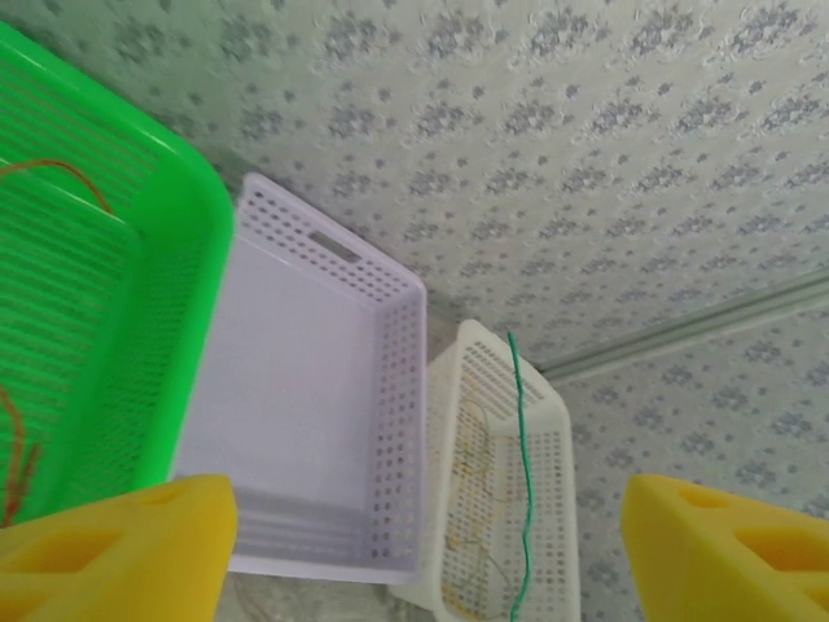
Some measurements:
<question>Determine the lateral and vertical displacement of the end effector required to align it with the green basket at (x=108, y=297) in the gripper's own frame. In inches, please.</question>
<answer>Move the gripper 10.3 in left and 3.8 in down.</answer>
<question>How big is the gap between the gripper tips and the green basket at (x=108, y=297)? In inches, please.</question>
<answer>Around 16.4 in, I'd say.</answer>
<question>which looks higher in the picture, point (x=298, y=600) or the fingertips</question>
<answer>In the picture, the fingertips appear higher than point (x=298, y=600).</answer>
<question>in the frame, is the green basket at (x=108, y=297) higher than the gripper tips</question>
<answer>Yes.</answer>
